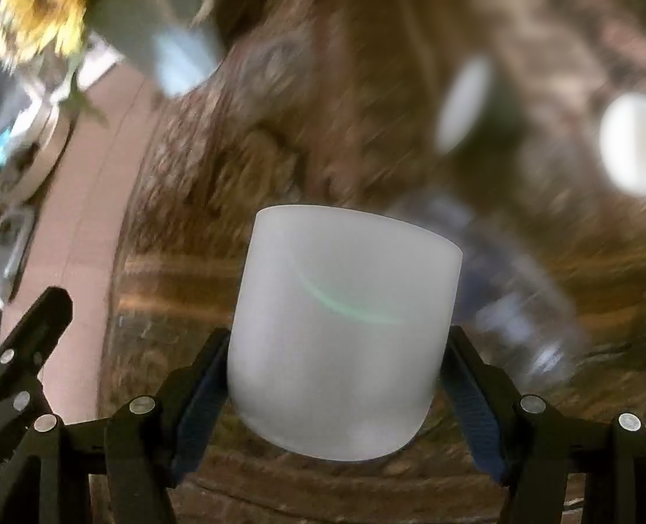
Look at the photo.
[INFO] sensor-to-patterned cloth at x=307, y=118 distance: 295 mm
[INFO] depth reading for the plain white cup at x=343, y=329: 86 mm
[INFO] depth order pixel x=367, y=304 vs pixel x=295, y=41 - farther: pixel x=295, y=41
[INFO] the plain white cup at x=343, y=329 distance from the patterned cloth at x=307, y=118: 253 mm
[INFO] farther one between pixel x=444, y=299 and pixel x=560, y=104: pixel x=560, y=104
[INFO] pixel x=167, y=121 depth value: 351 mm
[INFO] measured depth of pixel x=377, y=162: 261 mm
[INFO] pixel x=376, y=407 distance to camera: 87 mm
